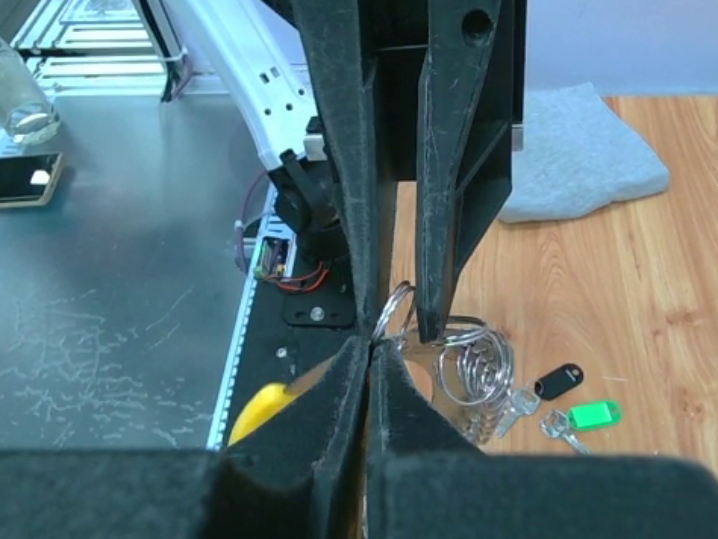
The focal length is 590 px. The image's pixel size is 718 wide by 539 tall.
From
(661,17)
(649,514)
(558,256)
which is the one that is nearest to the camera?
(649,514)

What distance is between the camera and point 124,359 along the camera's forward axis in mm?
585

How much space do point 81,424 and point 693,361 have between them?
56.2 centimetres

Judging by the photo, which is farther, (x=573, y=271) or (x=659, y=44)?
(x=659, y=44)

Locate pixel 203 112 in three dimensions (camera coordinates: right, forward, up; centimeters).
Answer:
(-20.3, 78.9, 20.6)

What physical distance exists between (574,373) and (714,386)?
122mm

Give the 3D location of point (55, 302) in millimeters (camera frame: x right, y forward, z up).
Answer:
(-318, 635, -34)

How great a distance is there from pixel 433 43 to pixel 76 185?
2.245 feet

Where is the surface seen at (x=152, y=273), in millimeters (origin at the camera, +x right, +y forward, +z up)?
(-220, 643, -4)

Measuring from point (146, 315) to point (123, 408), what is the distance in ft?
0.325

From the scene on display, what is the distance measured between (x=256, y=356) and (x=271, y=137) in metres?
0.209

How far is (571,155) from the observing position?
2.103 ft

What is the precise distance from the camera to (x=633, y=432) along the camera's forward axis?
19.15 inches

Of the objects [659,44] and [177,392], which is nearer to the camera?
[177,392]

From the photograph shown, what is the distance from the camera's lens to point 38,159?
29.29 inches

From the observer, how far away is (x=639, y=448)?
47.8cm

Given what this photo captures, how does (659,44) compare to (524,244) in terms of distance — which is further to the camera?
(659,44)

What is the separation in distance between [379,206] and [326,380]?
62 mm

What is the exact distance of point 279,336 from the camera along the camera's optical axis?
57.8cm

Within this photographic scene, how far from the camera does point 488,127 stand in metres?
0.177

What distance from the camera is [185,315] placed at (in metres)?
0.606

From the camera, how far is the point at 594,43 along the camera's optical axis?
2.402ft

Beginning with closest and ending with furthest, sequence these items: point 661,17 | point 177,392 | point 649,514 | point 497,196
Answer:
point 649,514 < point 497,196 < point 177,392 < point 661,17
